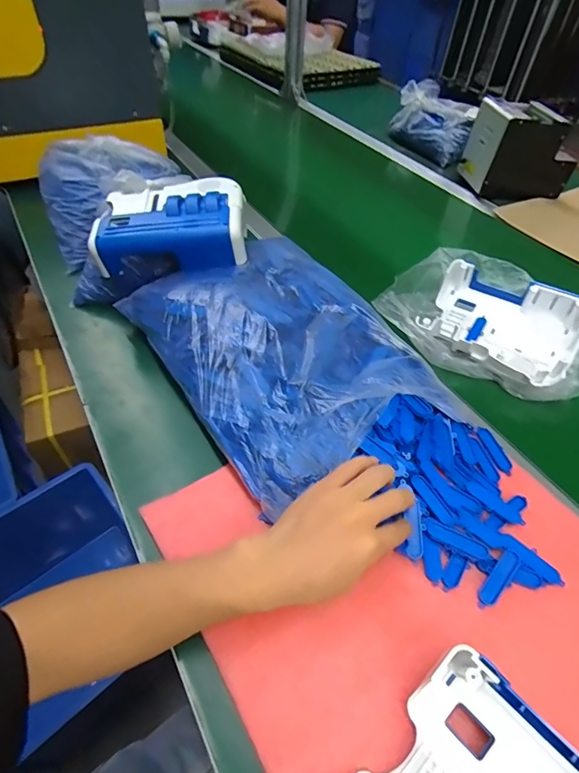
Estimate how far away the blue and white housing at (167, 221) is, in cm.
54.7
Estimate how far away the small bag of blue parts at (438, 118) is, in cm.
103.0
